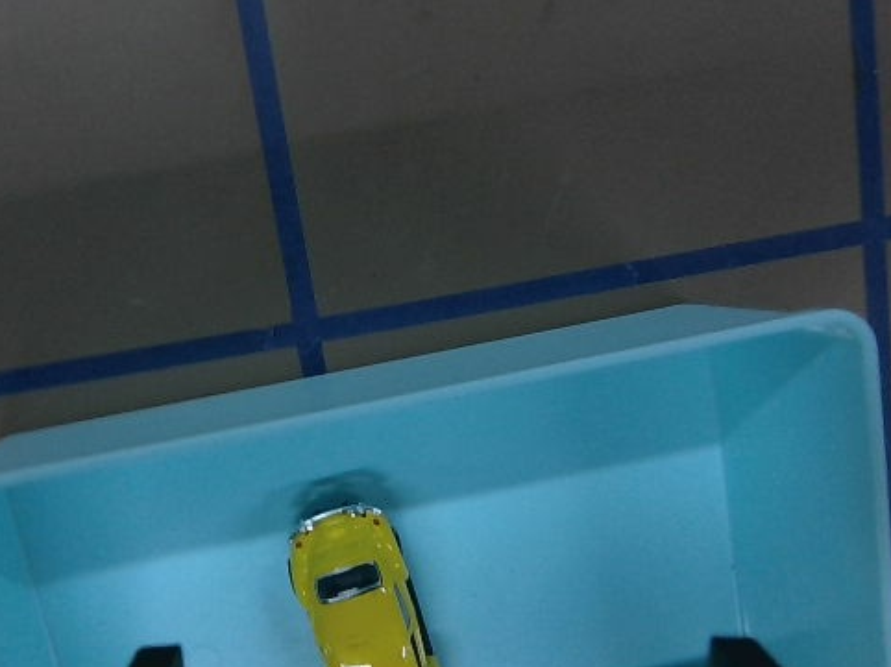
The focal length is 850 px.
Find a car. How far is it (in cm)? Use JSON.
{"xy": [346, 564], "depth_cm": 34.3}
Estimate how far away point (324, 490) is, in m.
0.370
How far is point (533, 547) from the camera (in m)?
0.379
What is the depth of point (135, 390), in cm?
36.3
